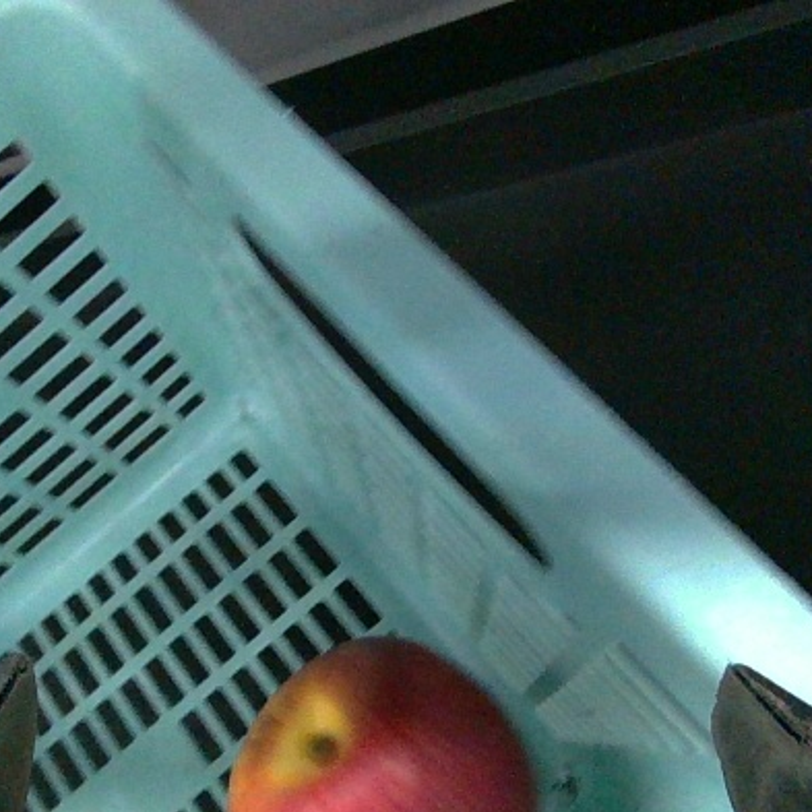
The off-center distance of the basket at [50, 360] from the gripper centerline is 9.7 centimeters left.
The off-center distance of the apple at [381, 794] from the gripper centerline is 0.9 centimeters right.
The forward offset of the basket at [50, 360] from the gripper's fingertips along the gripper's pointing direction is 19.5 centimeters.
To be level with the apple at [381, 794], the gripper must still advance 5.8 centimeters.
